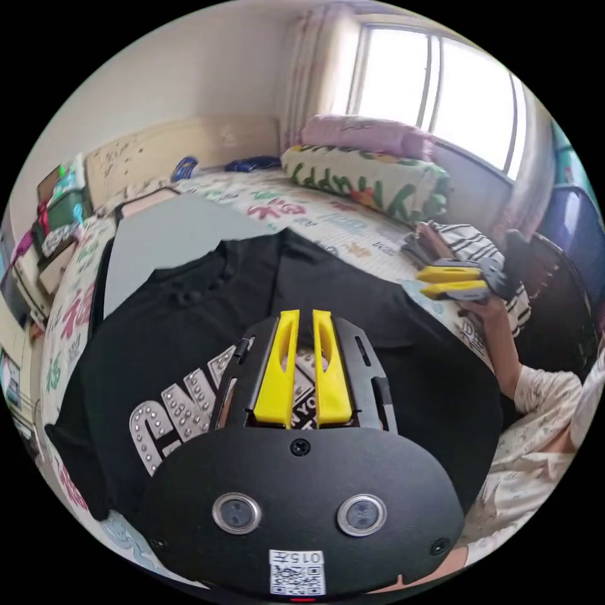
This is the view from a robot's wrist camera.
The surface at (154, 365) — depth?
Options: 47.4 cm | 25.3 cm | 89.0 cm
25.3 cm
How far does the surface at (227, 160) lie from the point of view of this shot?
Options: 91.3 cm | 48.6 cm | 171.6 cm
171.6 cm
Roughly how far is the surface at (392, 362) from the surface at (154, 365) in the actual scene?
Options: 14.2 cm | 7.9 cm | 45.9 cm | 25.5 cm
45.9 cm
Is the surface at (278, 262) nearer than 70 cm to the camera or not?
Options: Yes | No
Yes
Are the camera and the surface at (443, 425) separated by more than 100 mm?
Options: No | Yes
Yes
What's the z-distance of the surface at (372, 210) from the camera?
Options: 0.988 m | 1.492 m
0.988 m
